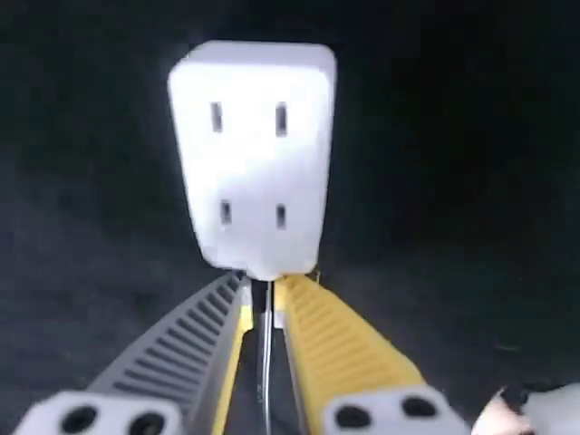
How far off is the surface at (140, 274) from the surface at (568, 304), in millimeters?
147mm
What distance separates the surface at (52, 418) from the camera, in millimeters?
70mm
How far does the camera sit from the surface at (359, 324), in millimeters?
97mm
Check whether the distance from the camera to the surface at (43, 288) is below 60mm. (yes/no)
No
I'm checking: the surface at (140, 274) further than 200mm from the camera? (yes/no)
No
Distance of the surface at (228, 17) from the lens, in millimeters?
93mm
